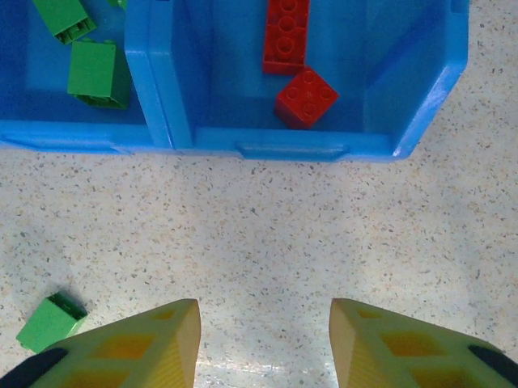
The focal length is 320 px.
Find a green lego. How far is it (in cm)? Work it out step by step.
Position in the image: (99, 80)
Edge pixels: (97, 107), (104, 42)
Span in the image = sqrt((104 - 97)**2 + (107 - 42)**2) = 65 px
True span ~ 5.0 cm
Distance from the camera = focal length * true span / span in the image = 320 * 5.0 / 65 = 24.6 cm
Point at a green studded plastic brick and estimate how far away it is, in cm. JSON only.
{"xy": [57, 319], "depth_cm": 23.9}
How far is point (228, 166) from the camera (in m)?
0.259
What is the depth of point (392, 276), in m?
0.257
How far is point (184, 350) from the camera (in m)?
0.076
